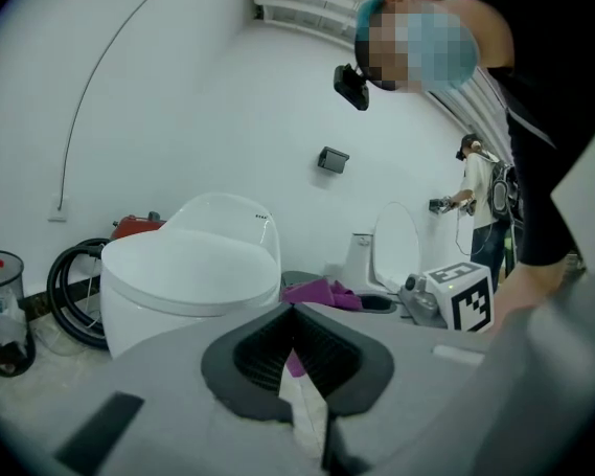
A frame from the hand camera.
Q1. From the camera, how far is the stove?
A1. I'd need a view that shows the stove, and this one doesn't.

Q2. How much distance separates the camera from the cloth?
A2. That's 172 mm.

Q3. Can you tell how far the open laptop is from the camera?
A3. The camera can't see the open laptop from here.

